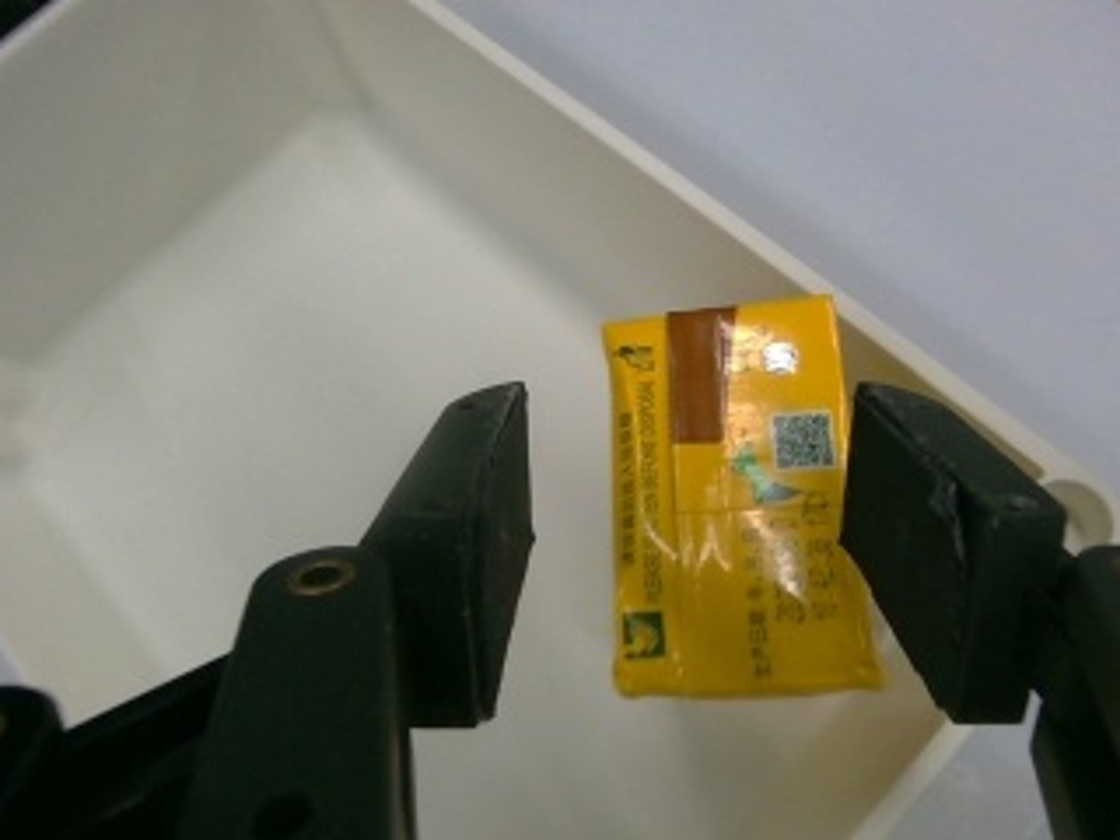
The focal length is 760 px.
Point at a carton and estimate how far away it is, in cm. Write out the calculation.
Location: (740, 502)
Edges: (712, 310), (750, 693)
Apparent size = sqrt((750 - 712)^2 + (693 - 310)^2) = 385 px
True size: about 6.4 cm
Depth = focal length * true size / apparent size = 760 * 6.4 / 385 = 12.6 cm
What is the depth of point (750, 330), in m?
0.132
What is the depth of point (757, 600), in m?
0.123
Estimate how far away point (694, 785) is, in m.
0.205
